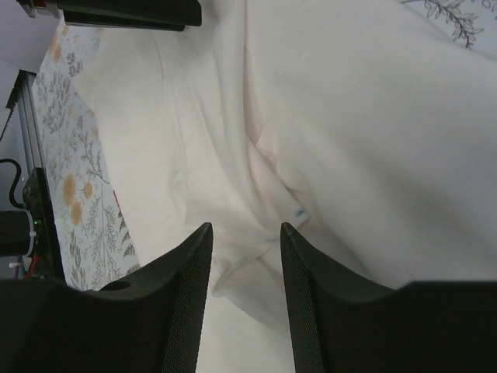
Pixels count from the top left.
**Question:** Please report the distance between the fingertips and the white cloth @ (340, 104). Measure in mm.
**Answer:** 84 mm

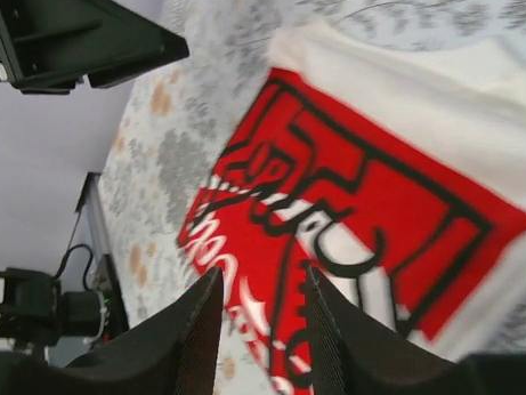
**Question:** Please report the distance between the fingertips and the cloth @ (428, 177). Measure in mm.
**Answer:** 134 mm

